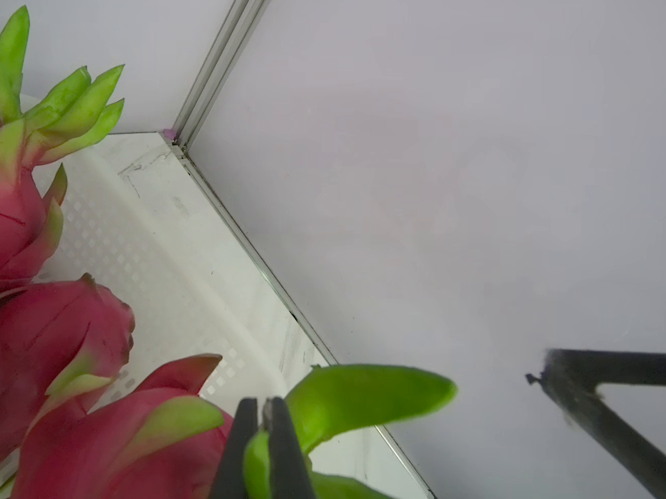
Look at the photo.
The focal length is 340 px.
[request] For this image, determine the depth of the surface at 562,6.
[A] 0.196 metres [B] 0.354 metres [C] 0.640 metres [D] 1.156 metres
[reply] B
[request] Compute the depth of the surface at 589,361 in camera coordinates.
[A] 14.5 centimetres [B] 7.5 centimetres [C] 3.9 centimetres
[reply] A
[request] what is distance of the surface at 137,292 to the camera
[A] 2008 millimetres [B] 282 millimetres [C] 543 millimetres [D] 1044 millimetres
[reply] B
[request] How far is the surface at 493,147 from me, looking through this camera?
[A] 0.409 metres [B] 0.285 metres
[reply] A
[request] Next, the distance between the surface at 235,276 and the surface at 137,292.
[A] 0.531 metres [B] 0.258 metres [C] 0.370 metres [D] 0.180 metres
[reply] D
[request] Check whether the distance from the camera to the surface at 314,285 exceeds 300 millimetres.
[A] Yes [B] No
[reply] A
